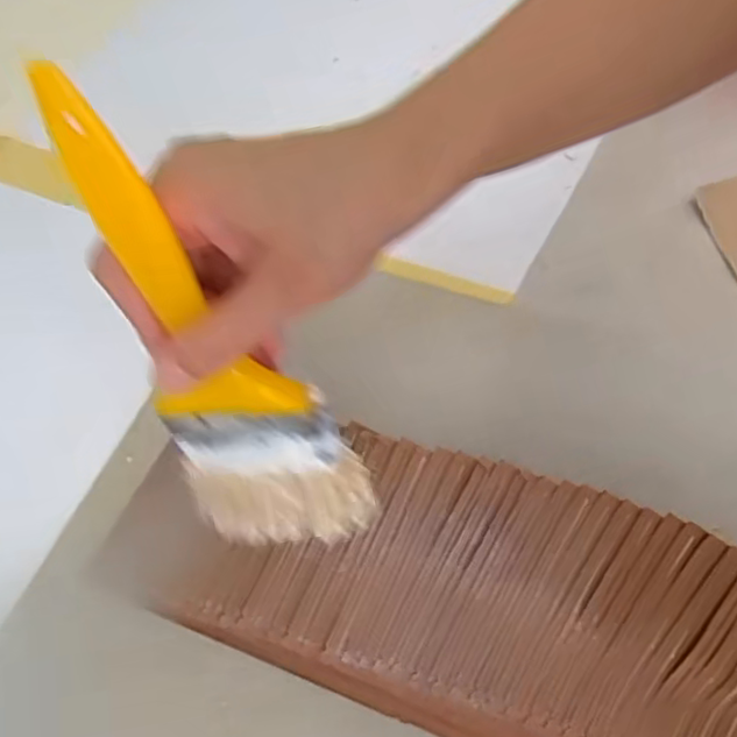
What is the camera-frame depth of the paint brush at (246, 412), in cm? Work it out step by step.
Edge pixels: (31, 60), (347, 539)
Actual size across the view: about 21.3 cm
Size in the image = sqrt((347 - 31)^2 + (539 - 60)^2) = 574 px
Focal length: about 740 px
Depth = focal length * actual size / size in the image = 740 * 21.3 / 574 = 27.5 cm
